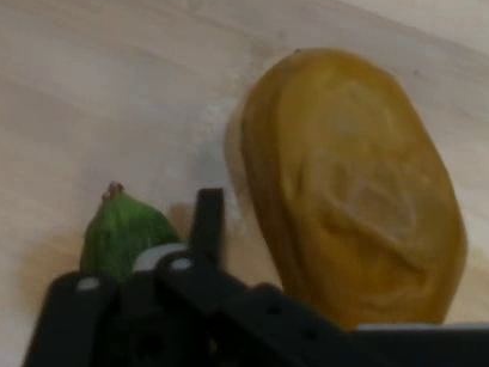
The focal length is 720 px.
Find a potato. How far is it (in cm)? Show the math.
Location: (359, 216)
Endpoints: (260, 222), (441, 162)
Size in pixels = √((441 - 260)² + (222 - 162)²) = 191 px
Real size ≈ 5.4 cm
Depth = focal length · real size / size in pixels = 720 · 5.4 / 191 = 20.4 cm
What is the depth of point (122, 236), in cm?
20.1
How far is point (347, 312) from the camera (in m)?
0.183
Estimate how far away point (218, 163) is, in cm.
24.9
